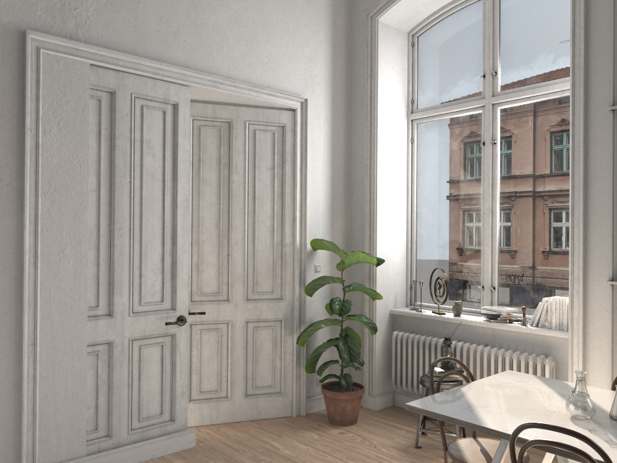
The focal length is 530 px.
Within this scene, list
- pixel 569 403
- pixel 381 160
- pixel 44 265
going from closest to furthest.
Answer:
pixel 569 403, pixel 44 265, pixel 381 160

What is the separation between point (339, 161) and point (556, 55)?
209 cm

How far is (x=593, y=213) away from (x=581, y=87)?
0.88 metres

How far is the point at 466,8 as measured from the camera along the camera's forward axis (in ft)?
16.4

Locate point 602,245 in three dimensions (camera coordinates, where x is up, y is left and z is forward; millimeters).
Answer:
(-65, -1995, 3628)

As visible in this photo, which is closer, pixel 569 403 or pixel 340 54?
pixel 569 403

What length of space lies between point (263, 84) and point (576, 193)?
265cm

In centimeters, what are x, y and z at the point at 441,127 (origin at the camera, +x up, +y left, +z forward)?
(105, -129, 518)

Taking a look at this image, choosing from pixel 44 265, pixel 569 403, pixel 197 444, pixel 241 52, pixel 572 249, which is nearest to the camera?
pixel 569 403

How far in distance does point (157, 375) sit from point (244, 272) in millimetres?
1175

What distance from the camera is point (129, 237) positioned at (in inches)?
152

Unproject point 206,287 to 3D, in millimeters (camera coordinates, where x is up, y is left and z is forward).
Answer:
(-447, 892, 4668)

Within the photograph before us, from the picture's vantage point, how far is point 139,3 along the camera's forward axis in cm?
389

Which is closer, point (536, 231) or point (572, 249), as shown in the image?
point (572, 249)

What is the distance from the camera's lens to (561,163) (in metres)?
4.33

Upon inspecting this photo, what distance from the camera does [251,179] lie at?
4798 mm

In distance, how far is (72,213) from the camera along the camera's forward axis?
3580 mm

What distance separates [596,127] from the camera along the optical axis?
3.66m

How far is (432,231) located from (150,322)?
2796 mm

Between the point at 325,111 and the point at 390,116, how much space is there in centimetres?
64

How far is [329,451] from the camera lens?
4103 millimetres

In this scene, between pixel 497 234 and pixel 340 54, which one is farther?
pixel 340 54

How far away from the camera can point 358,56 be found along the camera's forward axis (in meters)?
5.31
